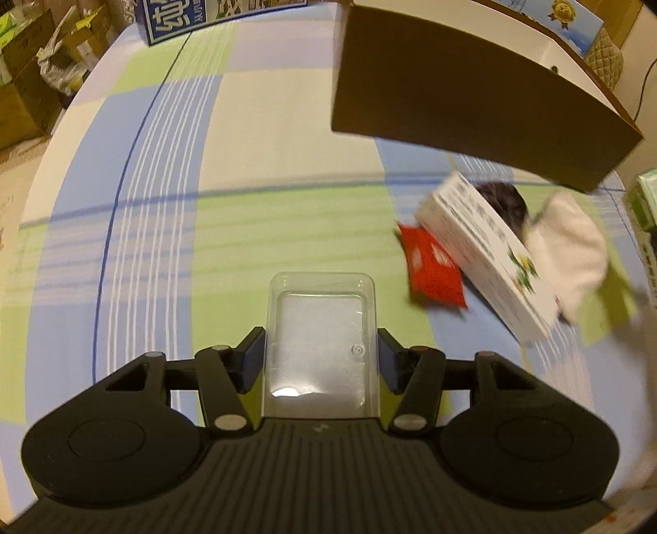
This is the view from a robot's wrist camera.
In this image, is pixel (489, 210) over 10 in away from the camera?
No.
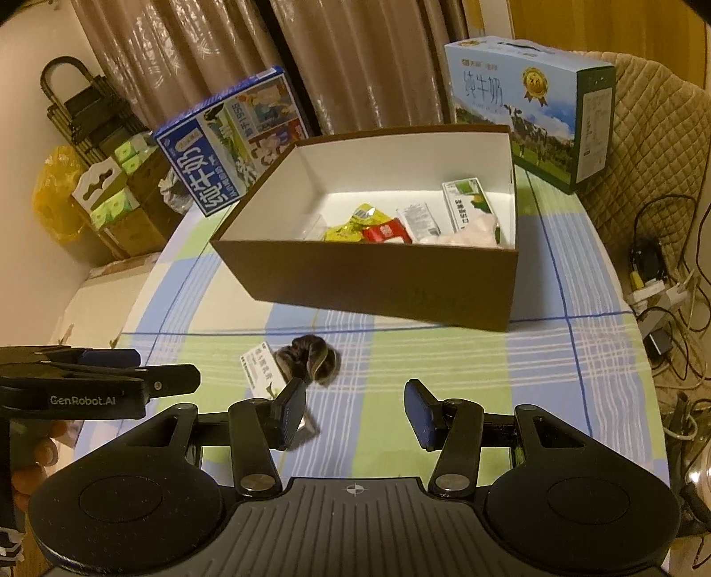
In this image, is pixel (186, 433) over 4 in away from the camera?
No.
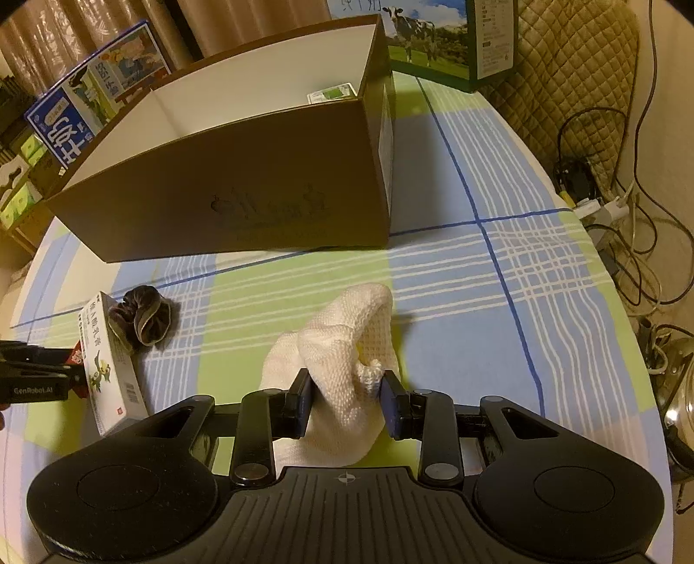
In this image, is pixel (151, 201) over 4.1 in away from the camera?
Yes.
